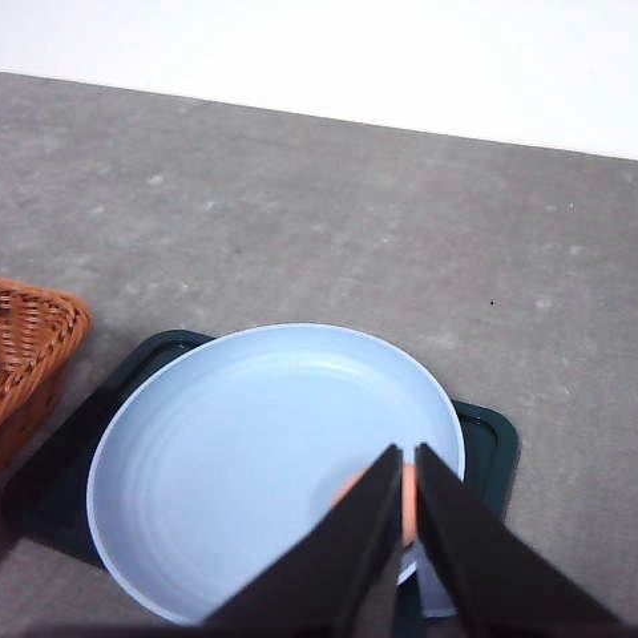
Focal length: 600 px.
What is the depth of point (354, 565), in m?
0.077
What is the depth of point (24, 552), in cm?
31.9
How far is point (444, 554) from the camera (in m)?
0.082
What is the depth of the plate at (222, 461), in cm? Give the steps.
Physical size ≈ 19.8 cm
Opposite edges: (95, 542), (418, 362)
Size in the image = √((418 - 95)² + (542 - 362)²) = 370 px
Depth = focal length × physical size / size in the image = 600 × 19.8 / 370 = 32.1 cm
